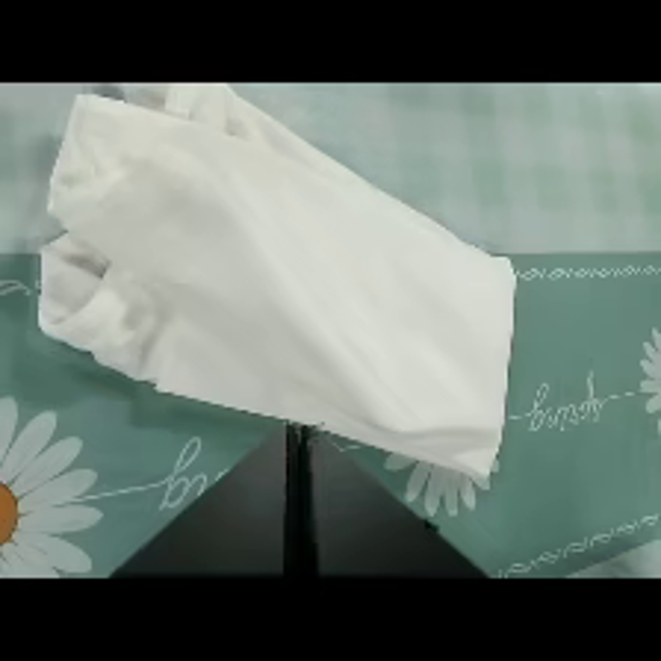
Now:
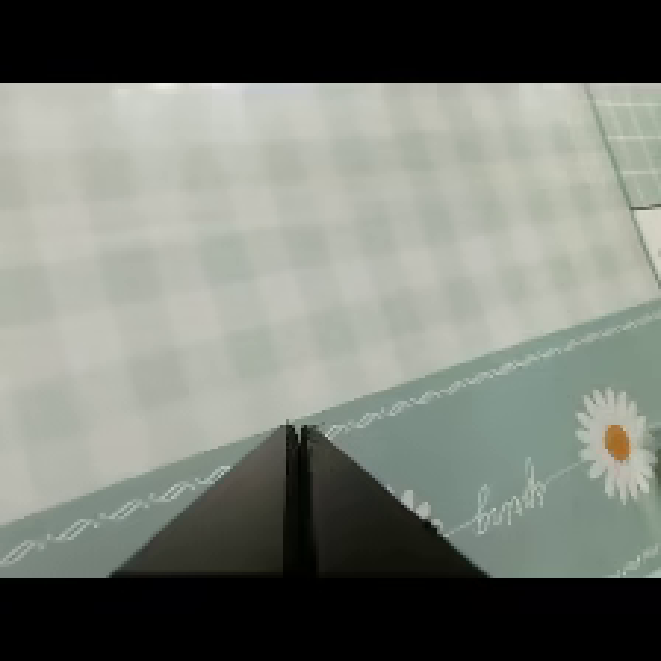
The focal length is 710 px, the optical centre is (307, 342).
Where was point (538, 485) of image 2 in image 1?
[596, 401]
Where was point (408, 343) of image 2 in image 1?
[495, 215]
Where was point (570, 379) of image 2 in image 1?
[644, 305]
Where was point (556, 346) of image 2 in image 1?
[635, 268]
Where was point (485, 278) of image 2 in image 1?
[579, 176]
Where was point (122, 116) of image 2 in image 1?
out of view
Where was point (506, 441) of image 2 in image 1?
[572, 346]
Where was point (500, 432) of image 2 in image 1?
[568, 335]
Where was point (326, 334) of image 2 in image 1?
[415, 178]
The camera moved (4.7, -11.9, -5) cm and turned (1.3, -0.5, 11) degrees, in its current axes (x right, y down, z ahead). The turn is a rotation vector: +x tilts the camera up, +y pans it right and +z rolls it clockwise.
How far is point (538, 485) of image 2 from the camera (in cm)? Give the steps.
Match in image 1: (596, 401)
Lens distortion: small
Corrected for the turn = (596, 401) rotated by (-1.3, 0.5, -11) degrees = (611, 360)
Parallax in y = 360 - 485 = -125 px
Pixels from centre = 360 - 342 = 18 px
Depth = (focal length * move down - pixels from centre * move ahead) / parallax = (710 * (-11.9) - 18 * (-5)) / (-125) = (-8449 - (-90)) / (-125) = -8359 / (-125) = 66.9 cm
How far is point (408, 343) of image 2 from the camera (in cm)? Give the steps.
Match in image 1: (495, 215)
Lens distortion: small
Corrected for the turn = (495, 215) rotated by (-1.3, 0.5, -11) degrees = (475, 197)
Parallax in y = 197 - 343 = -146 px
Pixels from centre = 197 - 342 = -145 px
Depth = (focal length * move down - pixels from centre * move ahead) / parallax = (710 * (-11.9) - (-145) * (-5)) / (-146) = (-8449 - 725) / (-146) = -9174 / (-146) = 62.8 cm
